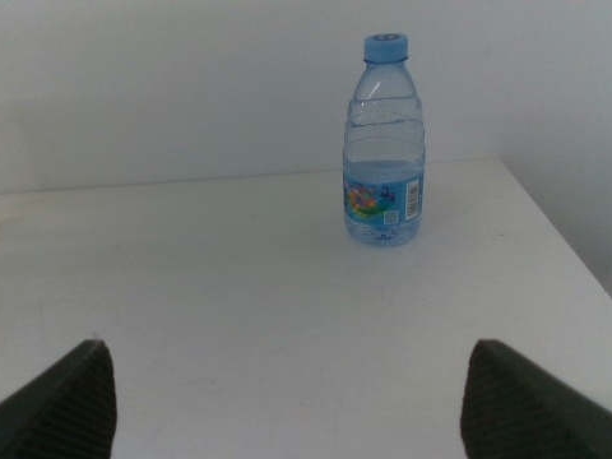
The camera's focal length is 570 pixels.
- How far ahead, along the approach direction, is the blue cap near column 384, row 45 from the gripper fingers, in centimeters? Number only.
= 34.8
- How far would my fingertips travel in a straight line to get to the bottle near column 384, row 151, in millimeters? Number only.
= 358
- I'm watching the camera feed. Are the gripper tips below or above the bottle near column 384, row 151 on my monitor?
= below
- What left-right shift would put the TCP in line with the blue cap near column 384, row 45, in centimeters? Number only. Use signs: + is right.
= 8.5
